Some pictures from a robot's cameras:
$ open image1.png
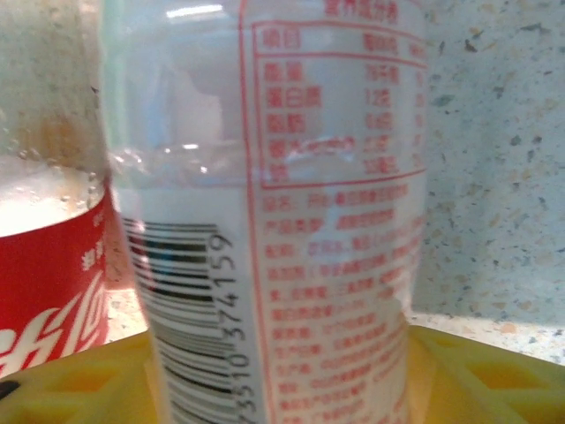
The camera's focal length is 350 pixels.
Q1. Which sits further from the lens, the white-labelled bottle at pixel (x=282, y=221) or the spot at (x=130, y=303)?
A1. spot at (x=130, y=303)

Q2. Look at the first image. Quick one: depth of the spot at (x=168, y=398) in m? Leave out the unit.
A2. 0.067

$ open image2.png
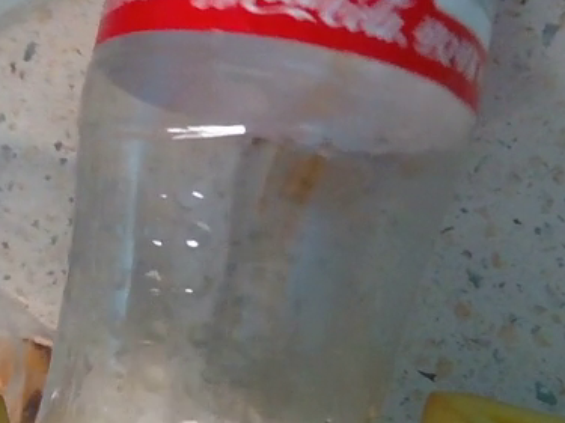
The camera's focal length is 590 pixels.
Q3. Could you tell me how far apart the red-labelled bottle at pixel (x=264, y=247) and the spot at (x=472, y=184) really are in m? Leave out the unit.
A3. 0.058

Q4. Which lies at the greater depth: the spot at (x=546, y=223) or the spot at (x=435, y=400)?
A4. spot at (x=546, y=223)

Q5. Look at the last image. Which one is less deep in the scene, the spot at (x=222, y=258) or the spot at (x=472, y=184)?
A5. spot at (x=222, y=258)

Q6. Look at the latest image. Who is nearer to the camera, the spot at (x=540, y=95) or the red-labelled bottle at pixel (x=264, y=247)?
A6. red-labelled bottle at pixel (x=264, y=247)

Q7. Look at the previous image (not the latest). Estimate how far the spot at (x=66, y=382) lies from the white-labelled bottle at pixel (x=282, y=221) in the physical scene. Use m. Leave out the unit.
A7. 0.054

